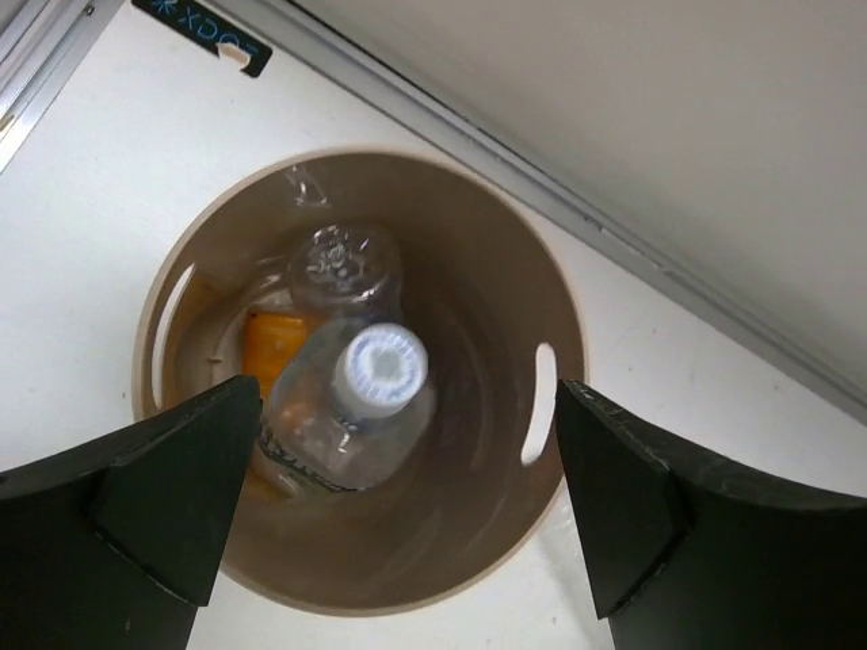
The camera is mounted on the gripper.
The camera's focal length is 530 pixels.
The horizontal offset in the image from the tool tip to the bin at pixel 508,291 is 5.1 cm to the right.
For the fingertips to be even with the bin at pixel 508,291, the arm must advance 11.7 cm.
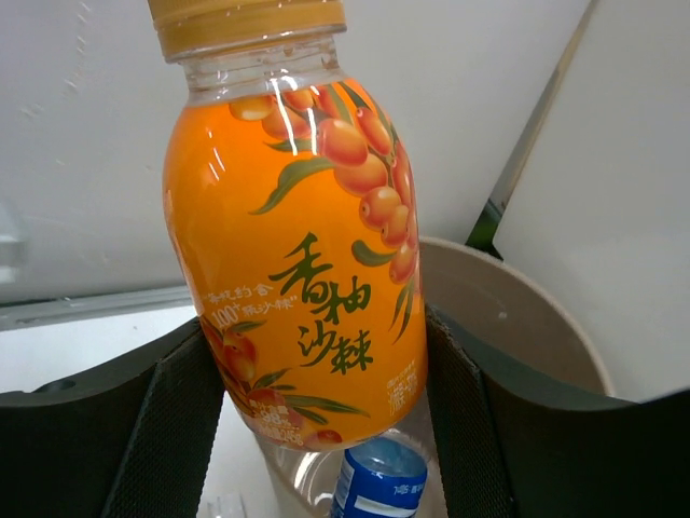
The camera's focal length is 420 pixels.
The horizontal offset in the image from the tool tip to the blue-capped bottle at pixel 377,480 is 2.9 cm to the right.
